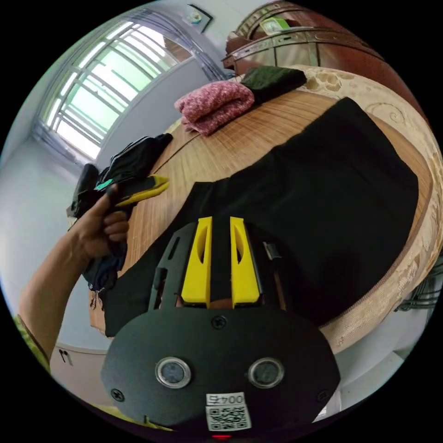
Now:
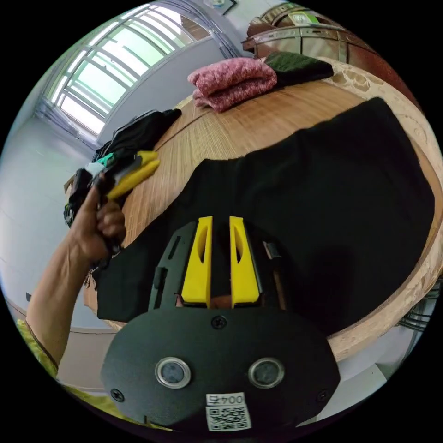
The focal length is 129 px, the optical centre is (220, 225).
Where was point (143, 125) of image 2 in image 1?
[138, 152]
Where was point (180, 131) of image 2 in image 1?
[172, 156]
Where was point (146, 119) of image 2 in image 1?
[141, 145]
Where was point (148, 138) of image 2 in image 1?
[144, 164]
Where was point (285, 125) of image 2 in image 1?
[263, 143]
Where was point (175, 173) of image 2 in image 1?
[171, 196]
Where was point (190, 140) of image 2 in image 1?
[182, 165]
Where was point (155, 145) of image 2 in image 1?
[151, 170]
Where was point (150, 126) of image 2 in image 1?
[144, 152]
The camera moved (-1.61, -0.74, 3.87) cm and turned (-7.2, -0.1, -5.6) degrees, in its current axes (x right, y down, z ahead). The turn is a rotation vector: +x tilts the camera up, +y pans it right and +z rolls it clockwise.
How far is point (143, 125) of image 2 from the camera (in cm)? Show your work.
Match in image 1: (138, 152)
Lens distortion: too large to triangulate
Depth by eye ~ 55.1 cm
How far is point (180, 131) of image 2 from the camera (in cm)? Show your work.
Match in image 1: (172, 156)
Lens distortion: too large to triangulate
Depth by eye ~ 50.3 cm
